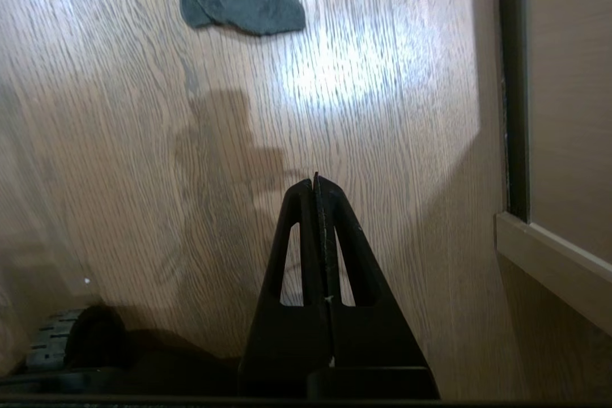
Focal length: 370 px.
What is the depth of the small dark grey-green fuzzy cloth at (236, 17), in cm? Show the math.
Actual size ≈ 14.9 cm
Opposite edges: (182, 17), (304, 17)
Size in the image = 304 - 182 = 122 px
Depth = focal length · actual size / size in the image = 370 · 14.9 / 122 = 45.2 cm
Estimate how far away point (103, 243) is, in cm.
53.5
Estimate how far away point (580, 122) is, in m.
0.345
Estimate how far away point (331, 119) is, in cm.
48.2
